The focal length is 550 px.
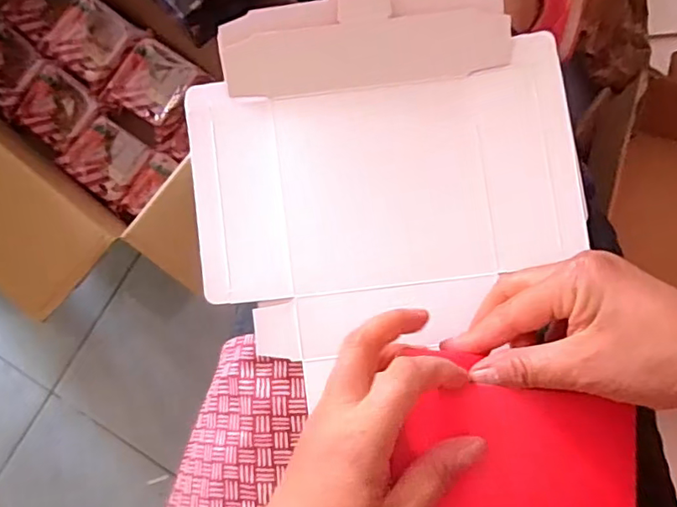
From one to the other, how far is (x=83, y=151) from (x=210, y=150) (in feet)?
1.372

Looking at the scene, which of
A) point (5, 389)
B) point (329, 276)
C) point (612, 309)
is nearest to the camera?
point (612, 309)

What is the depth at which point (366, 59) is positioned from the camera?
0.361m

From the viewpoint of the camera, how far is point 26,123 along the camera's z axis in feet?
2.231

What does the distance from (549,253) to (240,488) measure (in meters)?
0.241

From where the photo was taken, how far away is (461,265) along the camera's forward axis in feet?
1.170

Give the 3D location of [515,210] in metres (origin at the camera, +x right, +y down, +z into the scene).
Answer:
(0.109, -0.026, 0.361)

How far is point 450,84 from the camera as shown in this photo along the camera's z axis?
369 millimetres

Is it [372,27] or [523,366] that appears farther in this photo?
[372,27]

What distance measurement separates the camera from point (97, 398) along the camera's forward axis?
69.0cm

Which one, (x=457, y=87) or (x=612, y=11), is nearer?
(x=457, y=87)

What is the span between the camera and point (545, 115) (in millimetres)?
366

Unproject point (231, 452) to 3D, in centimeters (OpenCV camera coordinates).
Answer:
(-6.9, 12.7, 34.1)

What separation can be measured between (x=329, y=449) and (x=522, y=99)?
0.249 m

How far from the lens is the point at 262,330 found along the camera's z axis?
335mm

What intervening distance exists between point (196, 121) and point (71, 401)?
506 mm

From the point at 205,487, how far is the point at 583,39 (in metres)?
0.653

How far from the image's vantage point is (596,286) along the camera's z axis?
263 millimetres

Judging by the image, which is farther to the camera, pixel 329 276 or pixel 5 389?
pixel 5 389

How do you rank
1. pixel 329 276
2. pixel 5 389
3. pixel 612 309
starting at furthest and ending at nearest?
pixel 5 389
pixel 329 276
pixel 612 309

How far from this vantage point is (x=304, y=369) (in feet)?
1.098

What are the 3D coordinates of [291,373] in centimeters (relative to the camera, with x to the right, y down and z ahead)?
(-3.0, 7.5, 34.0)

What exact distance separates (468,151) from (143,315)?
500mm
